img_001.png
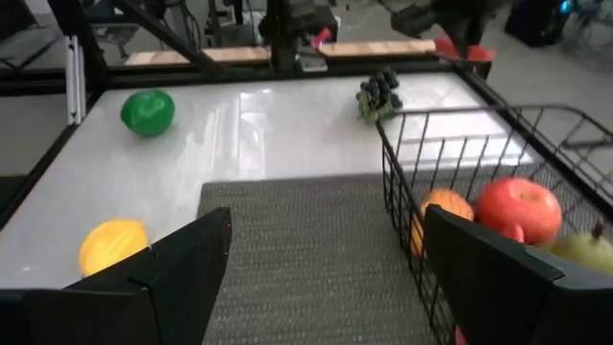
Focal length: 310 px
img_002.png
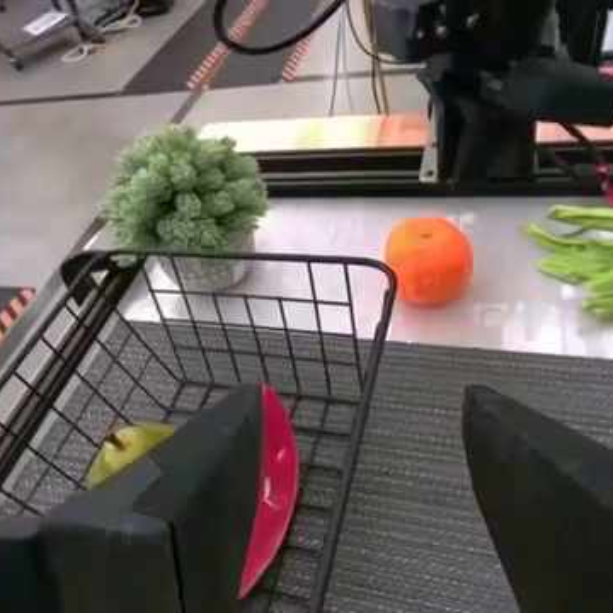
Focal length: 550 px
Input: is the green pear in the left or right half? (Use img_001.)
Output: right
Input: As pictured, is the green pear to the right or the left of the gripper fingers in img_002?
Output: left
